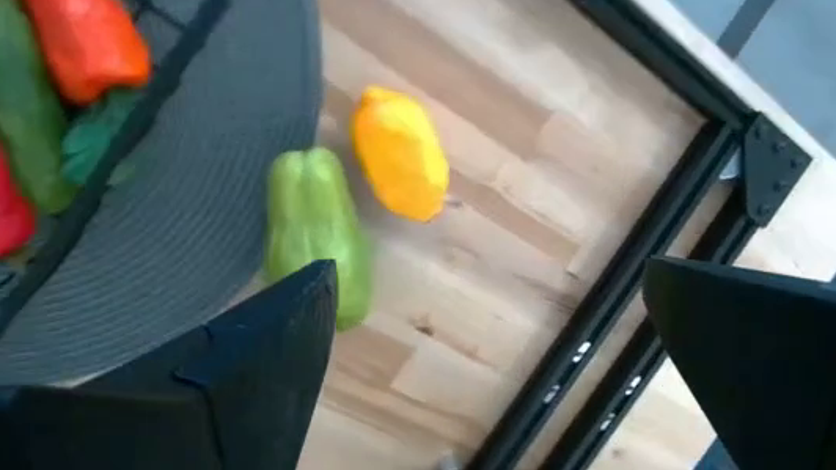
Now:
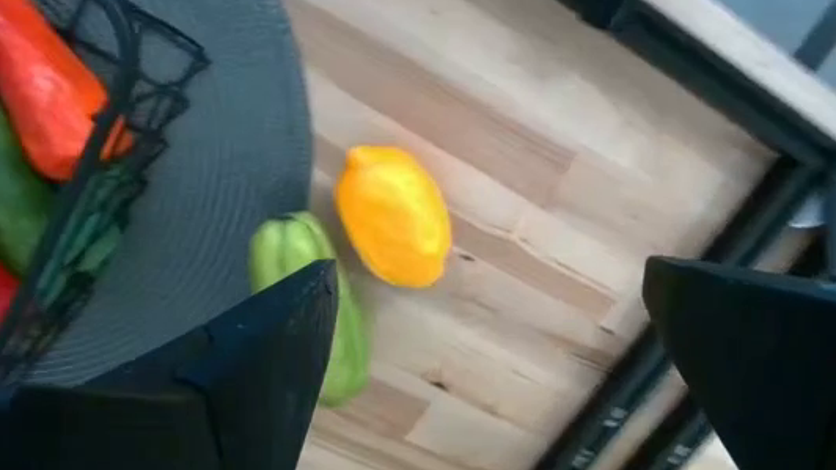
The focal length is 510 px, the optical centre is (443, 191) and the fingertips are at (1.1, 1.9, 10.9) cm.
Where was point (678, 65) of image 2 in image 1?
[634, 36]
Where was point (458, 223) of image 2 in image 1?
[451, 169]
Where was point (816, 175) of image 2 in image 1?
[735, 133]
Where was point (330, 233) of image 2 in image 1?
[344, 165]
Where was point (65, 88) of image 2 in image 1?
[96, 11]
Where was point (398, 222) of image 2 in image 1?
[410, 152]
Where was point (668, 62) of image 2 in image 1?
[626, 34]
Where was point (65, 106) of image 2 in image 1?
[97, 25]
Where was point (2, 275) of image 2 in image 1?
[14, 190]
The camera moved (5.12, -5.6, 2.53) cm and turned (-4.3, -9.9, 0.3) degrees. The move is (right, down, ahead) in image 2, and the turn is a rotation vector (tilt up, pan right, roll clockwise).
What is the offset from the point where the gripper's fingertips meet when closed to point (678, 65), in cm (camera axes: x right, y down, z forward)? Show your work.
Match in image 1: (634, 36)
Lens distortion: small
With the camera's turn undone = (634, 36) rotated by (4.3, 9.9, -0.3) degrees = (749, -24)
Shift in y = -24 - 65 = -89 px
Pixels from centre = -24 - 191 = -215 px
Depth = (focal length × move down - pixels from centre × move ahead) / shift = (510 × (-5.6) - (-215) × 2.53) / (-89) = (-2856 - (-543.95)) / (-89) = -2312.05 / (-89) = 26.0 cm
Right of the camera = (x - centre x) × depth / focal length = (678 - 443) × 26.0 / 510 = 12.0 cm
Down from the camera = (y - centre y) × depth / focal length = (65 - 191) × 26.0 / 510 = -6.4 cm
Offset = (right, down, depth) - fingertips = (12.0, -6.4, 26.0) - (1.1, 1.9, 10.9) = (10.9, -8.3, 15.1) cm
If I closed now, would that point be between the fingertips? no
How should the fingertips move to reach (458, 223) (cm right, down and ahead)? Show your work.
Match in image 1: (451, 169)
Lens distortion: small
With the camera's turn undone = (451, 169) rotated by (4.3, 9.9, -0.3) degrees = (540, 129)
Shift in y = 129 - 223 = -94 px
Pixels from centre = 129 - 191 = -62 px
Depth = (focal length × move down - pixels from centre × move ahead) / shift = (510 × (-5.6) - (-62) × 2.53) / (-94) = (-2856 - (-156.86)) / (-94) = -2699.14 / (-94) = 28.7 cm
Right of the camera = (x - centre x) × depth / focal length = (458 - 443) × 28.7 / 510 = 0.8 cm
Down from the camera = (y - centre y) × depth / focal length = (223 - 191) × 28.7 / 510 = 1.8 cm
Offset = (right, down, depth) - fingertips = (0.8, 1.8, 28.7) - (1.1, 1.9, 10.9) = (-0.3, -0.1, 17.8) cm
If I closed now, would that point be between the fingertips? no
